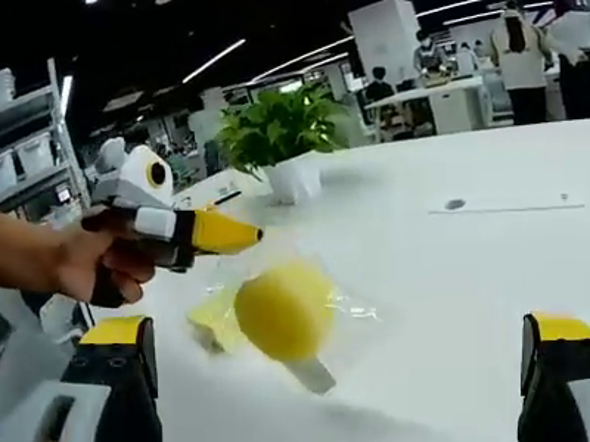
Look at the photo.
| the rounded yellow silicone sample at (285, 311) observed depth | 18.7 centimetres |
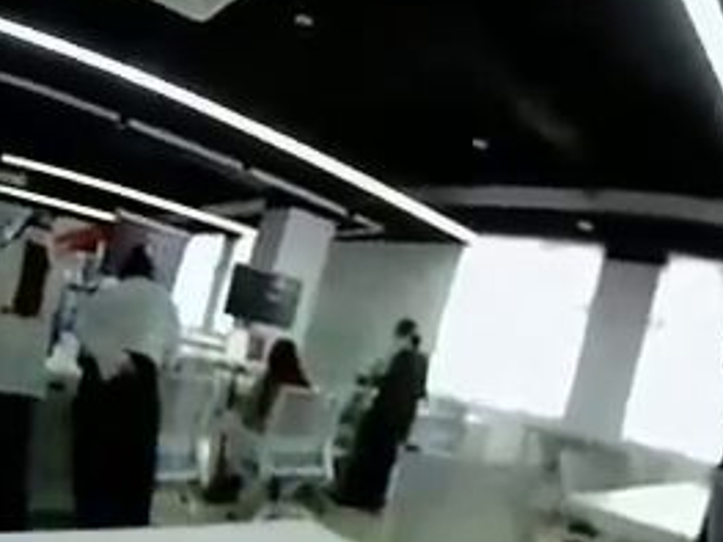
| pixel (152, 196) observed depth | 672.3 centimetres |
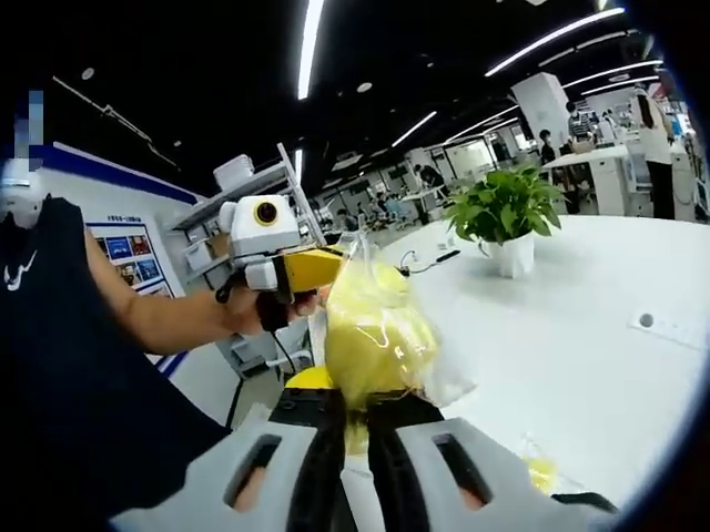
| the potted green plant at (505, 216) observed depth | 45.4 centimetres |
